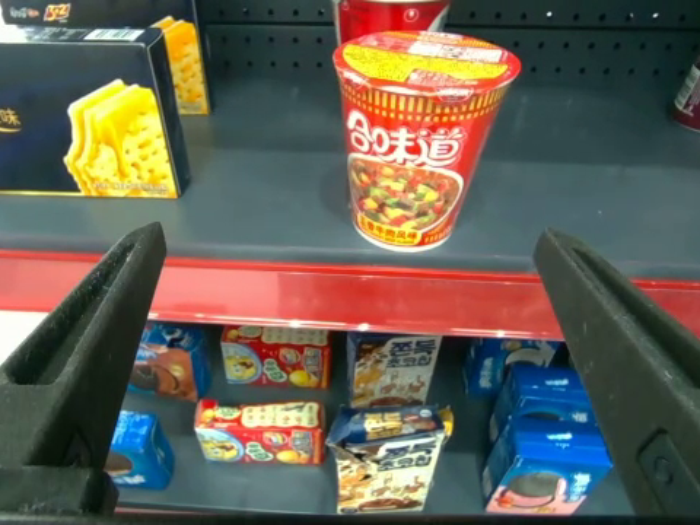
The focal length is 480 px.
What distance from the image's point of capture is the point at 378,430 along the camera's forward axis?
0.471 meters

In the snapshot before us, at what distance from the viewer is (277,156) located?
0.369 metres

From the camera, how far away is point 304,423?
541 mm

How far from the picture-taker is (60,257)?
27.7cm

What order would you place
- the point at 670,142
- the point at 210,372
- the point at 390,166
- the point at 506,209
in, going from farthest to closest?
the point at 210,372 > the point at 670,142 > the point at 506,209 > the point at 390,166

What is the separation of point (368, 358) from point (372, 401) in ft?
0.295

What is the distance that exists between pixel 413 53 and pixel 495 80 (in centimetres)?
5.1

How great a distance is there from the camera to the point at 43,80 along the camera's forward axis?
0.873ft

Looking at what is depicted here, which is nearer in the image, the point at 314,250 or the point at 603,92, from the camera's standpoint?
the point at 314,250

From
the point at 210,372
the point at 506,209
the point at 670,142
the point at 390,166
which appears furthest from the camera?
the point at 210,372

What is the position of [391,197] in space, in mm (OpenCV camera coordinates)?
(23, -36, 268)

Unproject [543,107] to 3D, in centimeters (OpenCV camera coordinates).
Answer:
(18.1, -14.6, 46.5)

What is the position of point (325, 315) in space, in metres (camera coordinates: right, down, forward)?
(-0.015, 0.033, 0.293)

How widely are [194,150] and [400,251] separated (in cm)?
19.0

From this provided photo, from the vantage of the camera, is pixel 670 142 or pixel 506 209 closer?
pixel 506 209

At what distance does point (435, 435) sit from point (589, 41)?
1.357 feet

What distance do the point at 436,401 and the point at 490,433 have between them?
0.078m

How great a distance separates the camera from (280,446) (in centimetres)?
55.7

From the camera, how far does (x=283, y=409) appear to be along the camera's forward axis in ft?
1.820

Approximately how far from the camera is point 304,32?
473mm

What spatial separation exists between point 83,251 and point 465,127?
0.762 feet

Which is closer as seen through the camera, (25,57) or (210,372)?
(25,57)

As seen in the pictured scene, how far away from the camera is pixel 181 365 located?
1.965ft
